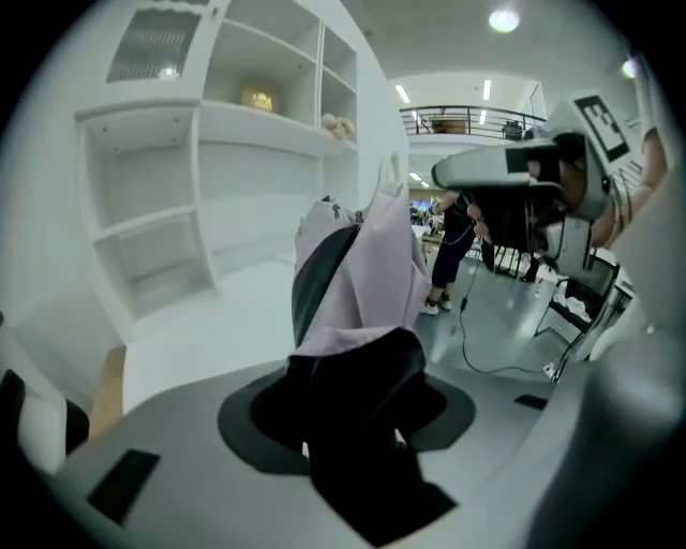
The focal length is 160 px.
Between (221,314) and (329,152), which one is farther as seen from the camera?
(329,152)

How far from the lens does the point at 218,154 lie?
413 millimetres

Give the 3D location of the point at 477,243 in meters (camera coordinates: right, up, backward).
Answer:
(2.940, 0.689, -2.916)

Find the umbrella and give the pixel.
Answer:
(364, 280)

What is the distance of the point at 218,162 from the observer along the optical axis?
42.4 centimetres

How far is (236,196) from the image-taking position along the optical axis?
0.524 m

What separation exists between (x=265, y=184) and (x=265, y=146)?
0.552 feet

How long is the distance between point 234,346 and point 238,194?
567mm

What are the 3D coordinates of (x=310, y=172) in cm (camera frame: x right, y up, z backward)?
(-17.5, 55.3, -77.0)

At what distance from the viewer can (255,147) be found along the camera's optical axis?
1.671 ft

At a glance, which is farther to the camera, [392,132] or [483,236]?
[392,132]

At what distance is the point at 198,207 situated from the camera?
282mm

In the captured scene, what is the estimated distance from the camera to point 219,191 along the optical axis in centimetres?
46.7

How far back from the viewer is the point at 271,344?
0.854ft

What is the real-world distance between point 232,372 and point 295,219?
2.404 ft

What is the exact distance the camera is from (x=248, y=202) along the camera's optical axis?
57.1cm

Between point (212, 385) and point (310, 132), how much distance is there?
28.86 inches

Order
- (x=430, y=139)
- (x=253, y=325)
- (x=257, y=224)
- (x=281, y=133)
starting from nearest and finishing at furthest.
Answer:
(x=253, y=325) < (x=281, y=133) < (x=257, y=224) < (x=430, y=139)
